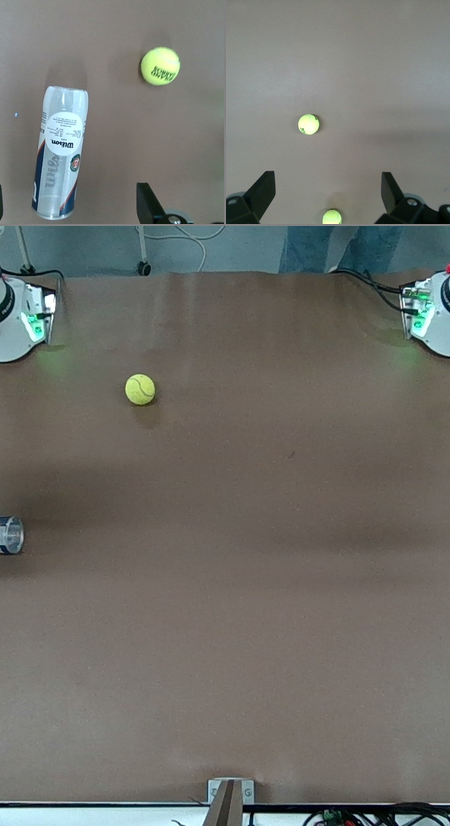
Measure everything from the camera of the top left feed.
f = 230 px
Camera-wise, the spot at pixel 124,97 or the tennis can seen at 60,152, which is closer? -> That would be the tennis can seen at 60,152.
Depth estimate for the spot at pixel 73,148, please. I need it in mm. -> It's roughly 361 millimetres from the lens.
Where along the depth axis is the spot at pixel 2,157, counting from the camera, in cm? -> Close to 38.8 centimetres.
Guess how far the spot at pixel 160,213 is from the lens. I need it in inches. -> It's 4.7 inches away.
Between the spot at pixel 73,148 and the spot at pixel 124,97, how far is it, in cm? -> I'd say 15.5 centimetres.
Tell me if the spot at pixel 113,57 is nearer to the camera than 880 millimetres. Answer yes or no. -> yes
